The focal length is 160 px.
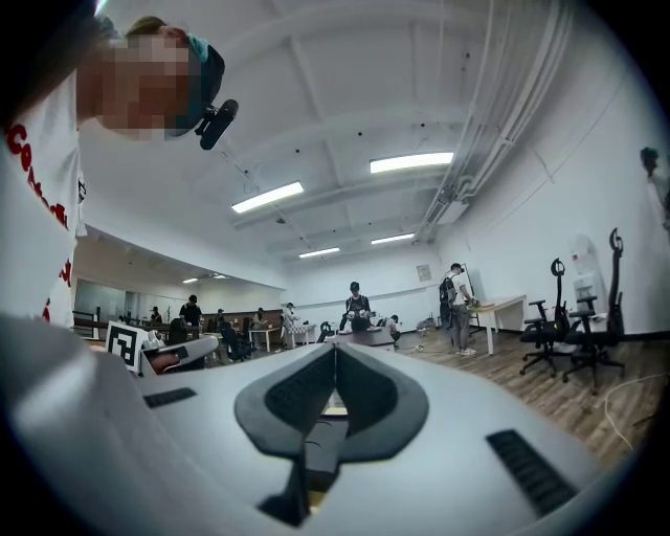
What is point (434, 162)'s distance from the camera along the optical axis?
1.736m

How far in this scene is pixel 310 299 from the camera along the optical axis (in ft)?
18.463

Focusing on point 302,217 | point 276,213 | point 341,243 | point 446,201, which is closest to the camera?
point 446,201

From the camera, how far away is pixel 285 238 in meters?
4.774

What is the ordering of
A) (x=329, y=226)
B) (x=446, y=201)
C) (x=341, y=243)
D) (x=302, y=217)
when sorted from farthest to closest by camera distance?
(x=341, y=243), (x=329, y=226), (x=302, y=217), (x=446, y=201)

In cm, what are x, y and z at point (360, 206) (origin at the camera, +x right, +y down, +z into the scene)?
(64.1, -144.5, 372.6)

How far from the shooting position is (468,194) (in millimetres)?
2326

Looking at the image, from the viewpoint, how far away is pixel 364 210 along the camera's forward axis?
389.6 cm

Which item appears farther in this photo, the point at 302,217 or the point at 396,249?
the point at 396,249

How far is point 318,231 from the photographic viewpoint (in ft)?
15.236

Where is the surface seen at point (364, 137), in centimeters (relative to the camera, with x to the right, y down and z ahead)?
(49.8, -210.6, 216.6)

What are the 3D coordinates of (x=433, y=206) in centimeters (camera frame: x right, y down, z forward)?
(223.3, -132.1, 309.9)

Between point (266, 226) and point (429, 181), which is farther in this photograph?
point (266, 226)

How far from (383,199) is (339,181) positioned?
122.9 cm

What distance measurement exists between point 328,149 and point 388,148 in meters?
1.085

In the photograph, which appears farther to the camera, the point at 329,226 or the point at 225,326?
the point at 329,226

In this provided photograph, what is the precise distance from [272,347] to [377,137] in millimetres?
6385

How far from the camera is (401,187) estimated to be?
9.714ft

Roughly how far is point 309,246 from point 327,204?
1.781m

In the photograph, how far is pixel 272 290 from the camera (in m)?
5.301

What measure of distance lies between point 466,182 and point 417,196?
128.7 centimetres

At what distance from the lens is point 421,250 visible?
5.153 metres

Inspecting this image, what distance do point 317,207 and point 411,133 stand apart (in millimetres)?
2335
